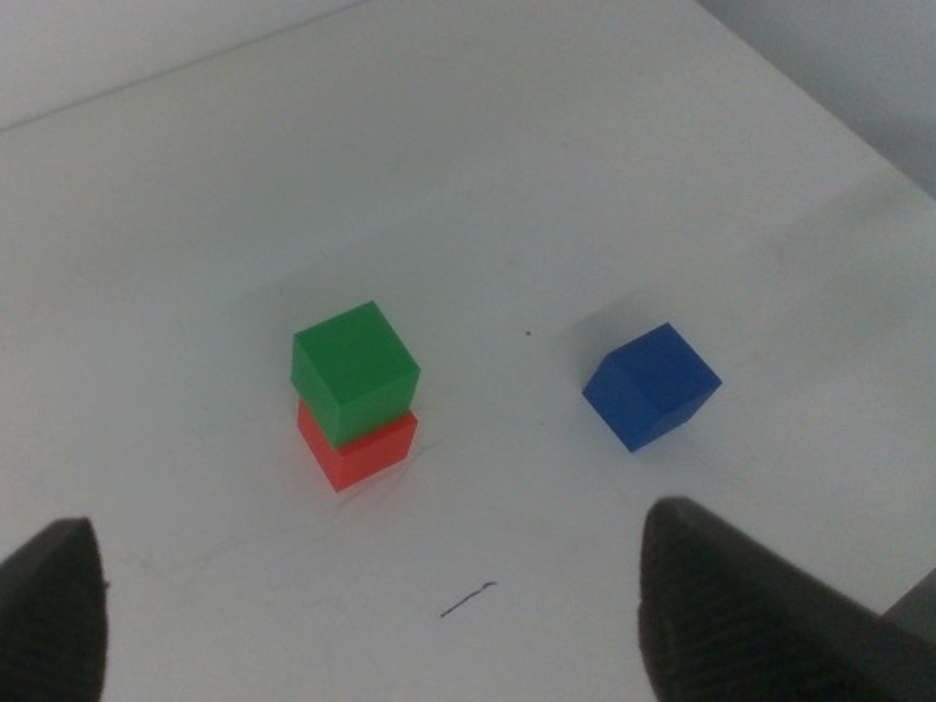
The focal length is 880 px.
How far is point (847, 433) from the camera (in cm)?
56.9
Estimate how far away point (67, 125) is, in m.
0.682
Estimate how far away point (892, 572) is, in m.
0.520
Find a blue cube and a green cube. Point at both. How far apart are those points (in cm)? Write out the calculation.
Blue cube: pixel (652, 383), depth ≈ 52.1 cm
Green cube: pixel (353, 367), depth ≈ 44.7 cm
Gap across the image ≈ 17.5 cm
Depth gap = 52.1 - 44.7 = 7.4 cm
Total distance = sqrt(gap across the image^2 + depth gap^2) = sqrt(17.5^2 + 7.4^2) = 19.0 cm
